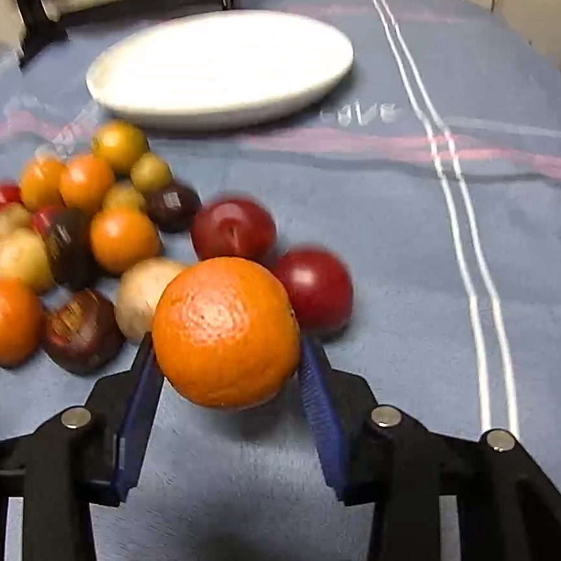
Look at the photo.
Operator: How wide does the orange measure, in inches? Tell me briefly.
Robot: 1.6 in
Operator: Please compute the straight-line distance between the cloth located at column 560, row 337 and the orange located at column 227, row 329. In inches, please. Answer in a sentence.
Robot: I get 6.8 in.
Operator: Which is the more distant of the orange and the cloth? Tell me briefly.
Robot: The cloth, by depth.
